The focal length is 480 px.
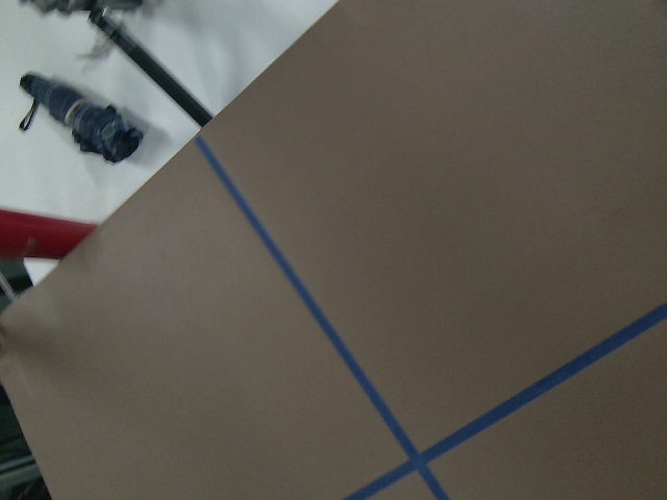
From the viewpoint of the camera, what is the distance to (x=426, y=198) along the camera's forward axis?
0.42m

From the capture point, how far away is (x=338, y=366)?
17.37 inches

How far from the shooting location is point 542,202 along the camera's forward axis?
1.263 ft

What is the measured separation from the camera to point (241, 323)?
18.84 inches

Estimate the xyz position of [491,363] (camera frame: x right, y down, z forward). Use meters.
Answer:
(0.127, 0.089, 0.391)

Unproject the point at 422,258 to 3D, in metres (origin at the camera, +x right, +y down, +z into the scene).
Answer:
(0.076, 0.005, 0.416)

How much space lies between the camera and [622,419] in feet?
1.16

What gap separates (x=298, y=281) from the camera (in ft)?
1.50

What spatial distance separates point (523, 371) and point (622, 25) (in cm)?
27.7

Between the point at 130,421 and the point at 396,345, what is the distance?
309 mm

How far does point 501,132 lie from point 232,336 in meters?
0.31

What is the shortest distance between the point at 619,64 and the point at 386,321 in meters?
0.27

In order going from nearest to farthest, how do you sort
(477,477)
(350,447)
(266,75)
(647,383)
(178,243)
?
(647,383) → (477,477) → (350,447) → (266,75) → (178,243)

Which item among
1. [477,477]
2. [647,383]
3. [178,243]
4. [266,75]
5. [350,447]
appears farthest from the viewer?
[178,243]

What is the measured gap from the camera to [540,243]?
1.260 ft

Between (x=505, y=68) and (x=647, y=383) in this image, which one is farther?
(x=505, y=68)

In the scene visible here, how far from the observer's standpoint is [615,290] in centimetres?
36.3

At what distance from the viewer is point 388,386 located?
423 millimetres

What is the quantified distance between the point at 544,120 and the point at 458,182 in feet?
0.27

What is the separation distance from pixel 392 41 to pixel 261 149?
0.512ft

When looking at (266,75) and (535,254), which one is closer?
(535,254)

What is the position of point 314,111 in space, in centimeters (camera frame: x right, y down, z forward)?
(-1.8, -13.1, 45.0)

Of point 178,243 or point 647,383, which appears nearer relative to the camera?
point 647,383
